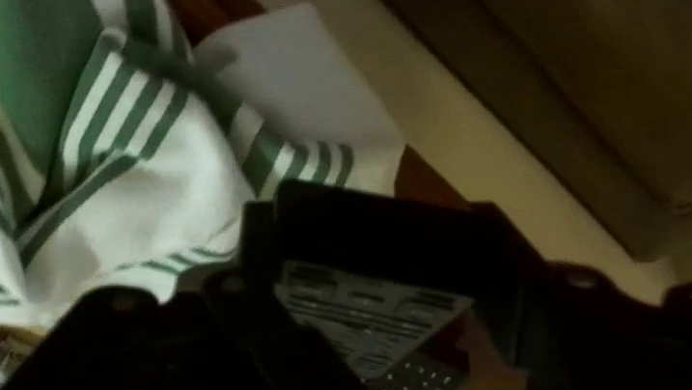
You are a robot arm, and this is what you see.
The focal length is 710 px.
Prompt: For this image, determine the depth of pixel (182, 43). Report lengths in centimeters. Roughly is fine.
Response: About 28 centimeters

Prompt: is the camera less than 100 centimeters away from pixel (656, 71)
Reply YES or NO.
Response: YES

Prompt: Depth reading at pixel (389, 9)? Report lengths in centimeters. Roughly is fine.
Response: About 71 centimeters

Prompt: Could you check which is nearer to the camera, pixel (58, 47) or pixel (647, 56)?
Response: Pixel (58, 47)

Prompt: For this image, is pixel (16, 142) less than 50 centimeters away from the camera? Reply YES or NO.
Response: YES

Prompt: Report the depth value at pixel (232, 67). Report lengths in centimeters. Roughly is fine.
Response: About 30 centimeters

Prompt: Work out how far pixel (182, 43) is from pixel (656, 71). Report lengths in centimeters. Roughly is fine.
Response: About 59 centimeters

